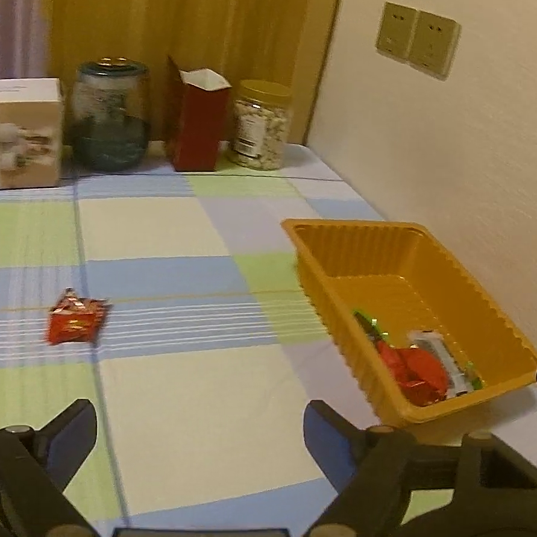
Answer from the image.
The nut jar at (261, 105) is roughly four inches across.
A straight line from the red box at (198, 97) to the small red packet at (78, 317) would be fifteen inches long.
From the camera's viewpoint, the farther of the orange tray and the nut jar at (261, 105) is the nut jar.
